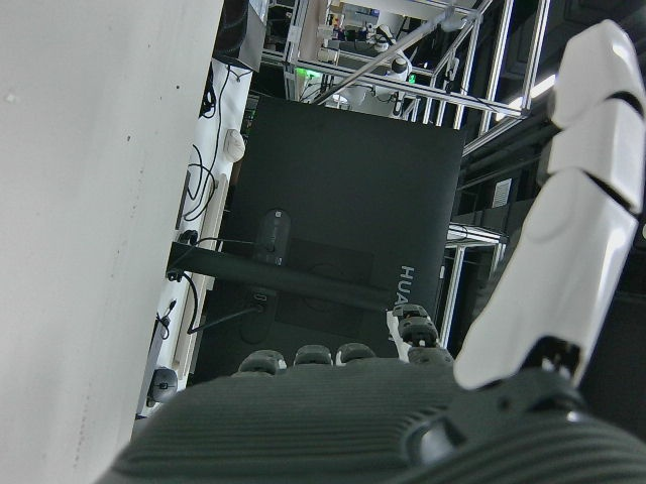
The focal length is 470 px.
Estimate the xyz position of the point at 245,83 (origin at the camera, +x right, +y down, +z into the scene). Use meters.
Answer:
(-0.185, -0.383, 1.102)

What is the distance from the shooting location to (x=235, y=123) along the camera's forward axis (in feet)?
3.559

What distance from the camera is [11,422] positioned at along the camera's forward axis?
25.4 centimetres

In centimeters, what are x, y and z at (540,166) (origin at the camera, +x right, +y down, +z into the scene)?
(4.1, -1.5, 8.8)

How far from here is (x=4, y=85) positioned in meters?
0.198

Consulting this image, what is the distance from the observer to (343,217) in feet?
2.195

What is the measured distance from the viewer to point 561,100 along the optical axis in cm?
9.4

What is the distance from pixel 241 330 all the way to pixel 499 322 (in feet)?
1.994

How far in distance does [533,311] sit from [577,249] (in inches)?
0.48

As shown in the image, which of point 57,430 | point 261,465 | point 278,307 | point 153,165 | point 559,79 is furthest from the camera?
point 278,307

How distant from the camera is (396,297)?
0.648 metres

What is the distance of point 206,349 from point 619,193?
0.641m

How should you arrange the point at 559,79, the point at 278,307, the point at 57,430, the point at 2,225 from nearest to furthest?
the point at 559,79, the point at 2,225, the point at 57,430, the point at 278,307

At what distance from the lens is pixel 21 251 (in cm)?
23.4

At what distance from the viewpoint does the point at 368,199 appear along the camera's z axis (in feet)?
2.197

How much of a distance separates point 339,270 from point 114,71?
0.421 meters

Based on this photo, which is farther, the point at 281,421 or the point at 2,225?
the point at 2,225

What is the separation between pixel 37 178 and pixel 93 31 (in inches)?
3.55

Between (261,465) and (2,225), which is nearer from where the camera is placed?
(261,465)

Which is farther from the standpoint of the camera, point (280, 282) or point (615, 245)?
point (280, 282)

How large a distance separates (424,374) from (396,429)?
0.061 ft

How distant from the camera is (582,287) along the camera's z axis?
0.074 m

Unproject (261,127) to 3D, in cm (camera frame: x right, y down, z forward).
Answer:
(-9.3, -17.7, 70.2)
